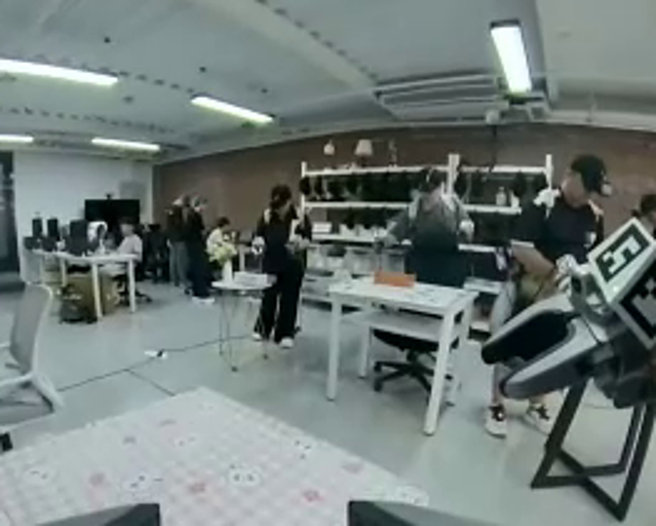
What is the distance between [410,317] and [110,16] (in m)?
3.156

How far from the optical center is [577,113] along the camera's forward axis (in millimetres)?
3537

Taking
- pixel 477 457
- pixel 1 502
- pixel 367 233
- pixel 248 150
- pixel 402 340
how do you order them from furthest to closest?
pixel 248 150 > pixel 367 233 > pixel 402 340 > pixel 477 457 > pixel 1 502

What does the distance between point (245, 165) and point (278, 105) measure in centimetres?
99.1

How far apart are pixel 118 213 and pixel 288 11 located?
3.669 metres

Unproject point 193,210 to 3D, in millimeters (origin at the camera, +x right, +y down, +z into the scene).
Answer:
(-1829, -760, 4984)

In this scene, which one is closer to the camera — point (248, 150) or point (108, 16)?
point (108, 16)

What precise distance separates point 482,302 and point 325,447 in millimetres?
3598

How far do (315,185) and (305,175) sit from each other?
0.182 metres

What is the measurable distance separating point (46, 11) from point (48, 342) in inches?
109.64

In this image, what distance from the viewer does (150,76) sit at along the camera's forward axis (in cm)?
364.4

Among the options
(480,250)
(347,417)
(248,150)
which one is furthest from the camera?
(248,150)

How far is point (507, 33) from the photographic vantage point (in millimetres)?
2261

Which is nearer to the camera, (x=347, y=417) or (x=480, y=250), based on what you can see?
(x=347, y=417)

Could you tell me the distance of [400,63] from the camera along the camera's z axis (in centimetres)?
365.3

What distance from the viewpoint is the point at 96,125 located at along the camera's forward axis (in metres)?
4.617

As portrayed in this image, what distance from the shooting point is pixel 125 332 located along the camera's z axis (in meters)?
3.344

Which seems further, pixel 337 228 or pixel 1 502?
pixel 337 228

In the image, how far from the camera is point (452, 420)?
2253 millimetres

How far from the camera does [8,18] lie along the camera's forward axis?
2030 mm

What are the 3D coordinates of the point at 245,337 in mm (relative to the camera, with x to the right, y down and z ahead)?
(-778, 714, 3487)

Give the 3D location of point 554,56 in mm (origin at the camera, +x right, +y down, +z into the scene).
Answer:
(1817, -1643, 2724)

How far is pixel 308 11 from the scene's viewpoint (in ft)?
9.049
